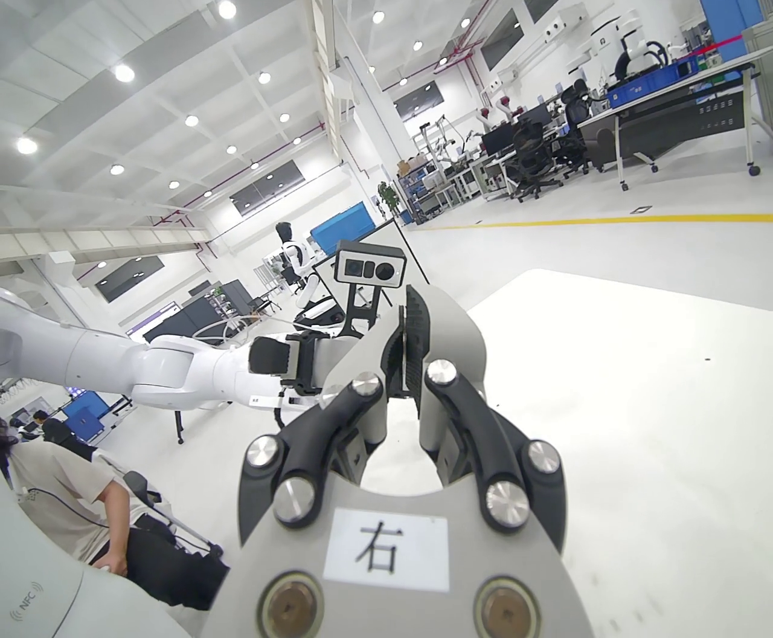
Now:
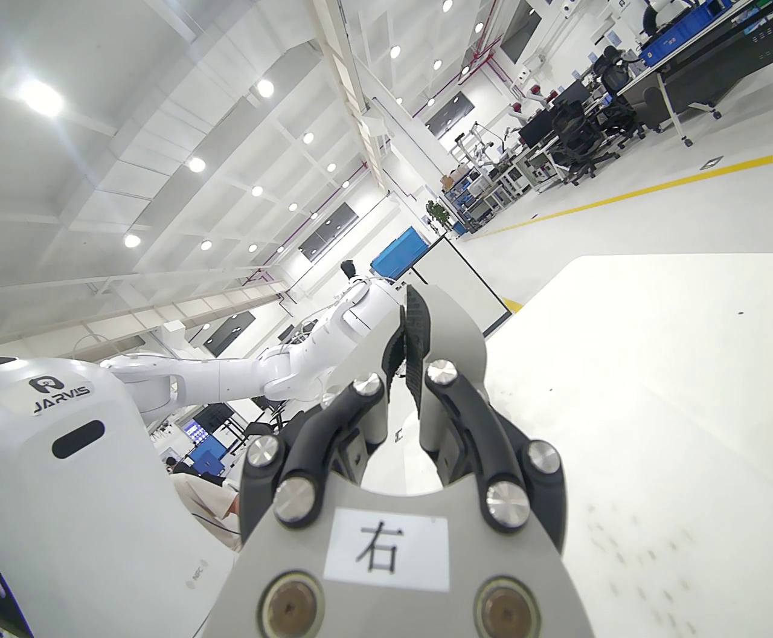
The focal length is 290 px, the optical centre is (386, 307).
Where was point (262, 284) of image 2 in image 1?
[178, 229]
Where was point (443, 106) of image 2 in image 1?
[414, 89]
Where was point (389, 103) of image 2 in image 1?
[361, 68]
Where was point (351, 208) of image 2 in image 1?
[299, 168]
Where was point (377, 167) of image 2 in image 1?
[335, 131]
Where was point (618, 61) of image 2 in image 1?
[584, 96]
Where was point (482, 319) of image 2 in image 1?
hidden
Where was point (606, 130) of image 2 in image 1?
[557, 158]
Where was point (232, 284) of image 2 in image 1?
[142, 221]
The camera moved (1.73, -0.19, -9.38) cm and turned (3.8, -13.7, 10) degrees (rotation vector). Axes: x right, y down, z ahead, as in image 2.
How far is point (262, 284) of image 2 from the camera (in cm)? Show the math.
Same point in image 1: (178, 229)
Lens distortion: too large to triangulate
Estimated depth ≈ 711.7 cm
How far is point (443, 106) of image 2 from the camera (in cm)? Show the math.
Same point in image 1: (414, 89)
Lens distortion: too large to triangulate
Estimated depth ≈ 671.7 cm
